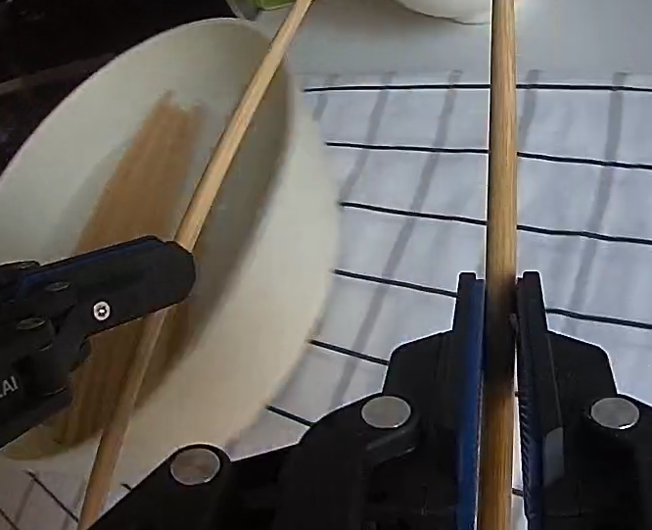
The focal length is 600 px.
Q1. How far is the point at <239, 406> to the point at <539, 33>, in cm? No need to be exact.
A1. 27 centimetres

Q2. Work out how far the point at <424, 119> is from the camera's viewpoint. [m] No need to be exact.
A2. 0.33 metres

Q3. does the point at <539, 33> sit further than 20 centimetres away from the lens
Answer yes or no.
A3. Yes

